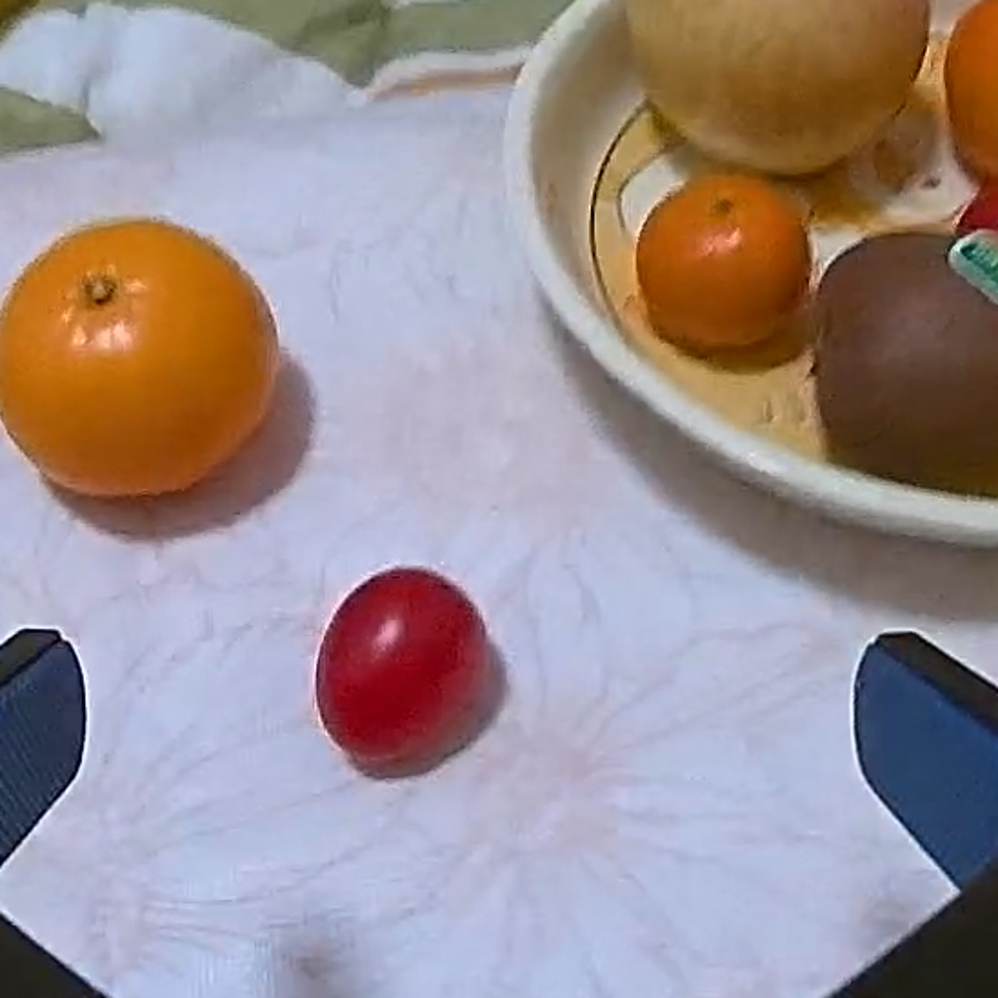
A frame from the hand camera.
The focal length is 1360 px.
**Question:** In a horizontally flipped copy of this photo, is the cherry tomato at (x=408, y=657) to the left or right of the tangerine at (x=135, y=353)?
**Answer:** Left

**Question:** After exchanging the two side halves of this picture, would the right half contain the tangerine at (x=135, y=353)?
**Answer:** Yes

